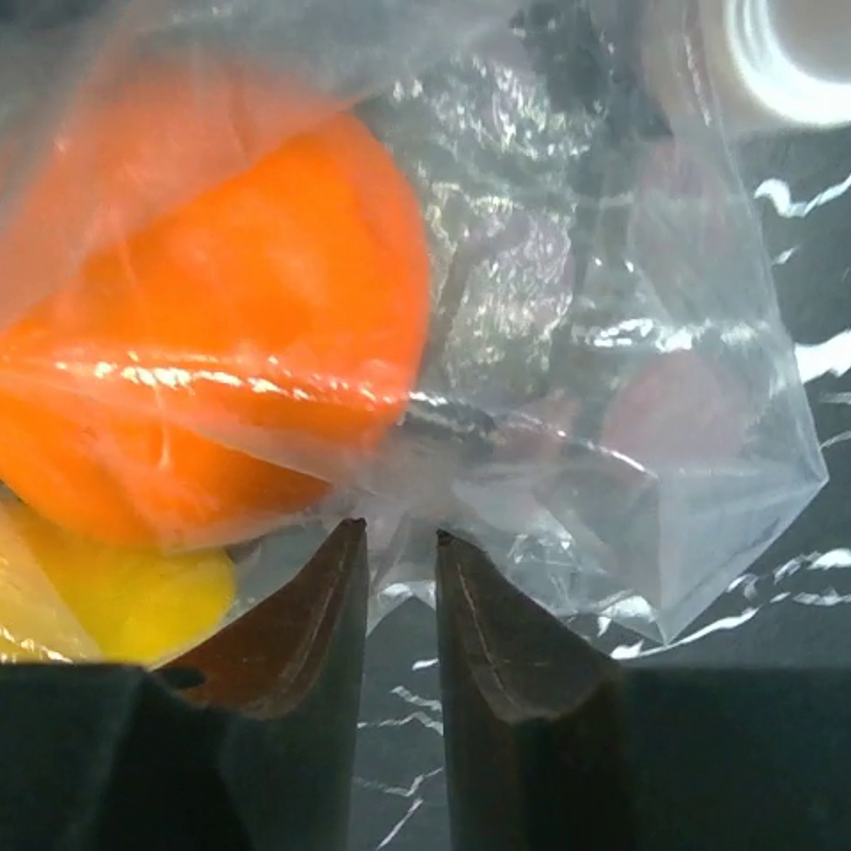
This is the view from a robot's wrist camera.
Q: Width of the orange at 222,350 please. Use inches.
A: around 3.0 inches
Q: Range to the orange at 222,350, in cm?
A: around 12.7 centimetres
